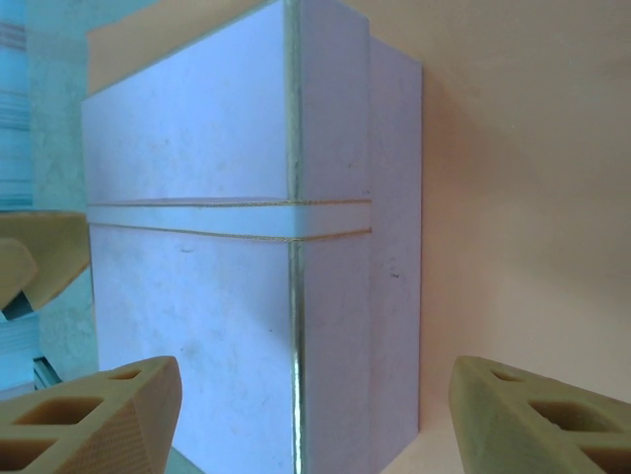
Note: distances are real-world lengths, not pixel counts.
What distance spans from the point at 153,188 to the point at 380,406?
0.111 metres

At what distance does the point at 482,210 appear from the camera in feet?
0.435

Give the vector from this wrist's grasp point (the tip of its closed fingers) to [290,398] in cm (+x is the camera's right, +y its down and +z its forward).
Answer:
(-0.7, 0.8, 0.6)

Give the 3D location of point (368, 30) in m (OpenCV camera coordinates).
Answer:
(0.016, -0.059, 0.111)

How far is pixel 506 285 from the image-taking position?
12.9cm

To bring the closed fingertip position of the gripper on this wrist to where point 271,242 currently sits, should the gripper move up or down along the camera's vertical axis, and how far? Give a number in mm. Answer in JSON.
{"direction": "up", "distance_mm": 32}

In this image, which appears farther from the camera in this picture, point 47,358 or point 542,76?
point 47,358

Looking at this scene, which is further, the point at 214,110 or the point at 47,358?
the point at 47,358

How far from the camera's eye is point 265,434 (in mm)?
108

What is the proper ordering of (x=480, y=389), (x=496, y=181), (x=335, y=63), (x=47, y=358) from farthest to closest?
(x=47, y=358), (x=496, y=181), (x=335, y=63), (x=480, y=389)

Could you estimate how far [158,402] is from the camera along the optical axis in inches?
3.26

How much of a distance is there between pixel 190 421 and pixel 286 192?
0.314ft

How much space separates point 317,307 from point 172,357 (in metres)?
0.037

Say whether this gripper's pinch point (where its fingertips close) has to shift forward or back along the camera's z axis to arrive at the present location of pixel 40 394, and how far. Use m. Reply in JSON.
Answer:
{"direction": "back", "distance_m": 0.022}

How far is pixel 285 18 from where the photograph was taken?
91 millimetres

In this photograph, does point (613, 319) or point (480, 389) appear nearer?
point (480, 389)

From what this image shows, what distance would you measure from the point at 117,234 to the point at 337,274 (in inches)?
4.44

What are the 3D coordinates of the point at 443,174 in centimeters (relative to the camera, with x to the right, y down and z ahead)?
(4.7, -2.2, 14.1)

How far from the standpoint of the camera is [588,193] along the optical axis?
11.2cm

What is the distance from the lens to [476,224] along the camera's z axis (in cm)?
13.4

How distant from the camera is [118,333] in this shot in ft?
0.586

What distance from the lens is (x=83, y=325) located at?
43.1 centimetres

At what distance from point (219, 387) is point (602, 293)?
0.389 ft

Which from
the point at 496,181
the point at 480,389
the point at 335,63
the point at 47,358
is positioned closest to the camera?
the point at 480,389

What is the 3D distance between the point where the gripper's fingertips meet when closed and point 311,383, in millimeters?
7

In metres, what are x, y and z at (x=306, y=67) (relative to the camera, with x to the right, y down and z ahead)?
(-0.002, -0.040, 0.092)
